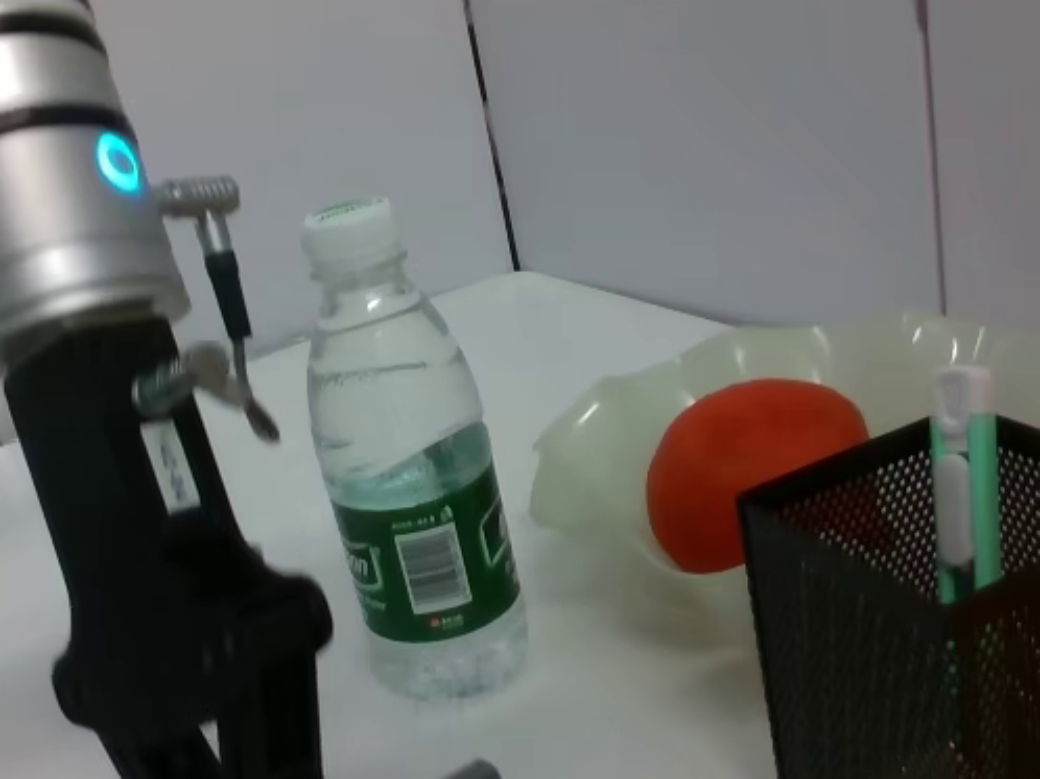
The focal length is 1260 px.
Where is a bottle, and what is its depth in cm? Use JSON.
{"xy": [393, 393], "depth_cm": 41.1}
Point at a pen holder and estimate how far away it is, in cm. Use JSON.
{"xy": [903, 696], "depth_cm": 27.8}
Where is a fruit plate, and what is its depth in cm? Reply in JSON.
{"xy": [596, 452], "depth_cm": 52.9}
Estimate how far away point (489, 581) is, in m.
0.436
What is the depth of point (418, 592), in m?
0.431
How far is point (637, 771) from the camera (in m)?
0.398
